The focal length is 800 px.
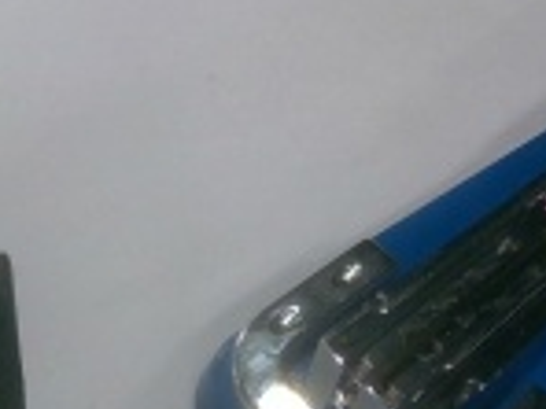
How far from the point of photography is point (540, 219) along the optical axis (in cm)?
16.0

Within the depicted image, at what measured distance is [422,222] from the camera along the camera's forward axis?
0.586 ft

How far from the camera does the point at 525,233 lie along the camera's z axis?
157 millimetres

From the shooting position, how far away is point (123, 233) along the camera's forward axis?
178mm

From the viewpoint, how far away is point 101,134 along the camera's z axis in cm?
19.7

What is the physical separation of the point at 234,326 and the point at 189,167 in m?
0.046

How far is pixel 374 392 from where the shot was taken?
0.118 metres

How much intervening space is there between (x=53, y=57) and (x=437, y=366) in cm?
13.6

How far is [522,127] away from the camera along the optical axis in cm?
22.7

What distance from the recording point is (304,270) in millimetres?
180

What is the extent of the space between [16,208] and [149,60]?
61 millimetres

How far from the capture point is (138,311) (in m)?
0.166

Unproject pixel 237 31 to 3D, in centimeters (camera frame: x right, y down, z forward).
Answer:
(-1.0, -5.0, 23.4)

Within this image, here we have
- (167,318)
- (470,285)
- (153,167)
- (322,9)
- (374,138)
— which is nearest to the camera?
(470,285)

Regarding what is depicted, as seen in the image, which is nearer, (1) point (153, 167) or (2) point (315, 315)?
(2) point (315, 315)

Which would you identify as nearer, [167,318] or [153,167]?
[167,318]

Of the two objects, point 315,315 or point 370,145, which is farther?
point 370,145

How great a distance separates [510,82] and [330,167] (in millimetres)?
71

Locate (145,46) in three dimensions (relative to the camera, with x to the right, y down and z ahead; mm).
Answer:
(-35, -43, 222)

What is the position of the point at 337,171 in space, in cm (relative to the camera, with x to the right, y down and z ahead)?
(1.6, -0.8, 20.3)

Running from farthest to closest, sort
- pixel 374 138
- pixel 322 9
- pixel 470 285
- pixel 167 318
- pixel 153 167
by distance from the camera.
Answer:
1. pixel 322 9
2. pixel 374 138
3. pixel 153 167
4. pixel 167 318
5. pixel 470 285

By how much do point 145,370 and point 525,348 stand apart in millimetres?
73

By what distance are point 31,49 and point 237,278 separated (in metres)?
0.089
